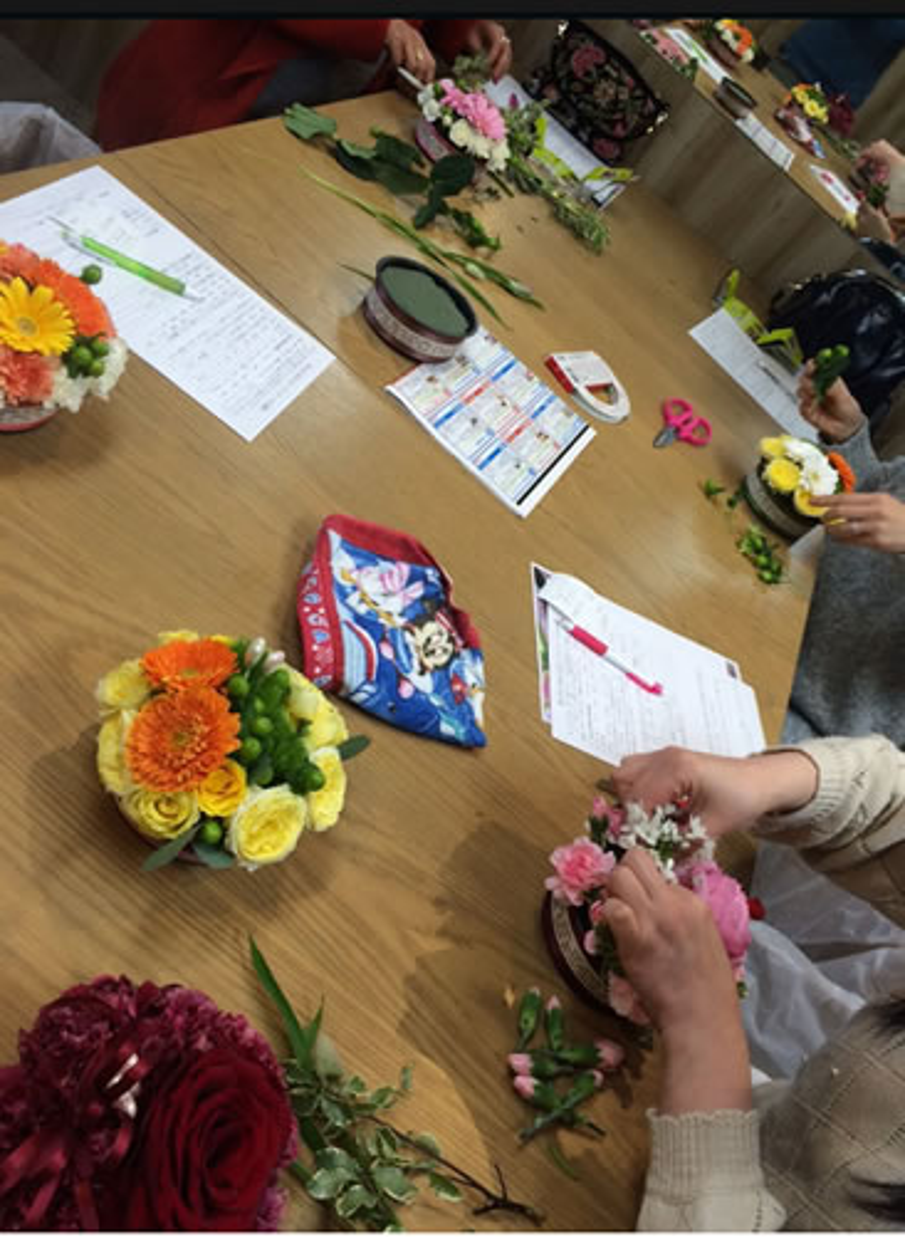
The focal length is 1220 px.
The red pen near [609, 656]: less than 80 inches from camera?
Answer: yes
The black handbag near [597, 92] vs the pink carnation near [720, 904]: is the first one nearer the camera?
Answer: no
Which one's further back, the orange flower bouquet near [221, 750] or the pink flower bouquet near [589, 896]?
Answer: The pink flower bouquet lies farther out.
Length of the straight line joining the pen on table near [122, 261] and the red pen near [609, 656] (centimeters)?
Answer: ~55.0 centimeters
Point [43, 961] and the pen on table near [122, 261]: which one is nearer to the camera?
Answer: Point [43, 961] is closest.
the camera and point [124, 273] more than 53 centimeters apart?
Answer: yes
